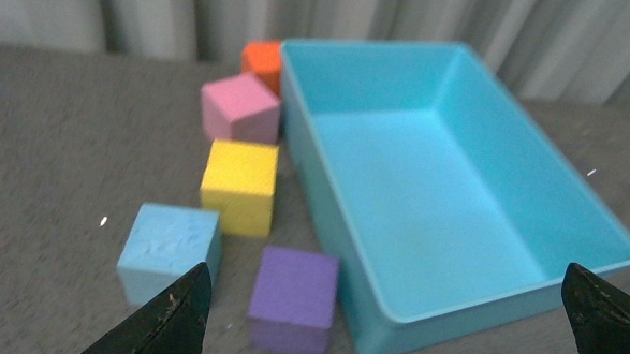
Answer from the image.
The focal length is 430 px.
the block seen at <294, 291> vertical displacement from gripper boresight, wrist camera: 15 cm down
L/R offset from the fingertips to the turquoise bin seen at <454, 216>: 11 cm right
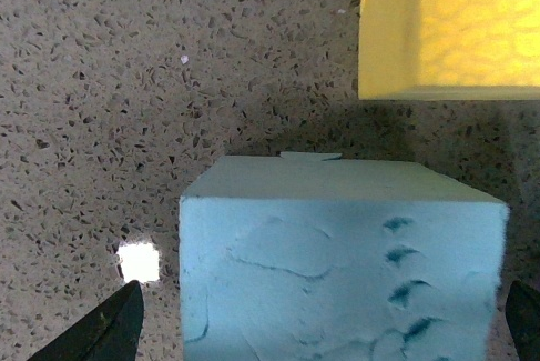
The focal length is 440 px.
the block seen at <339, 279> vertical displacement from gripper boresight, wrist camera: 2 cm up
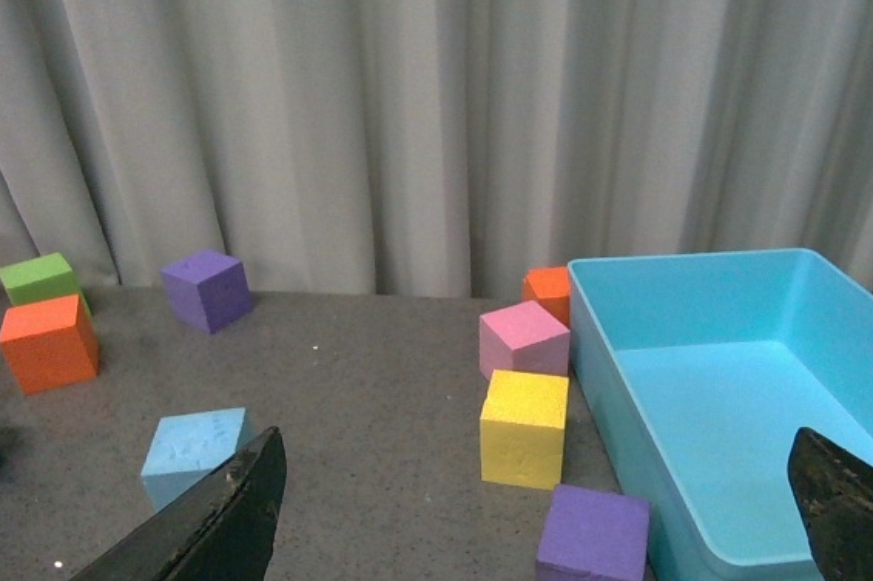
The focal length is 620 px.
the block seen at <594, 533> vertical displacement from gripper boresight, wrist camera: 21 cm down
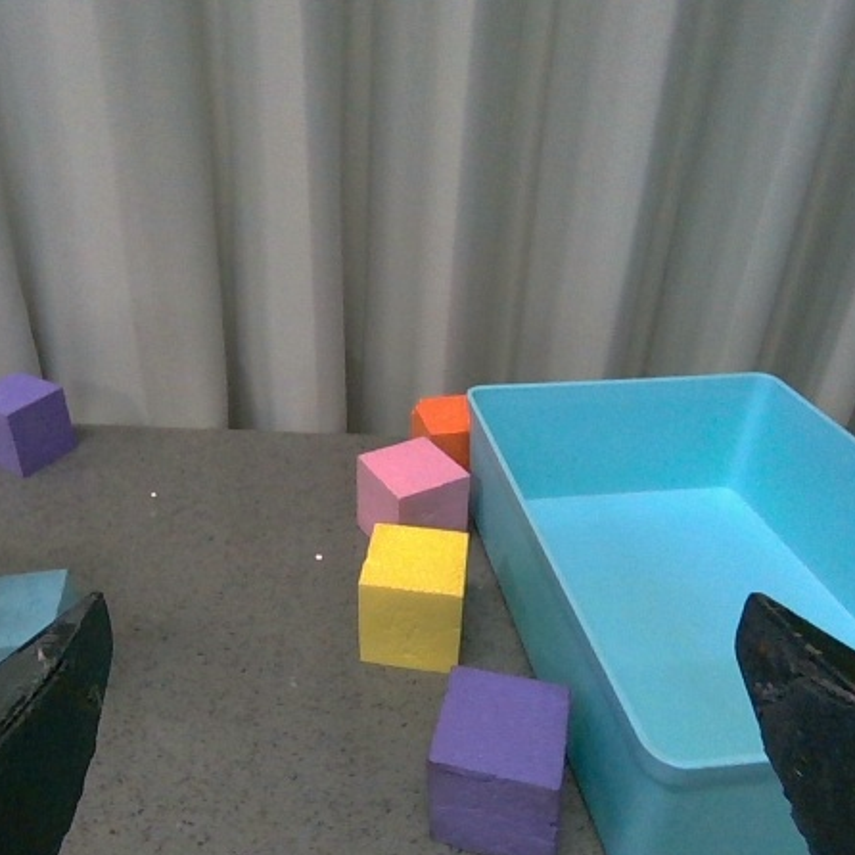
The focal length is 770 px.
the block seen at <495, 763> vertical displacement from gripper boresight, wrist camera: 22 cm down
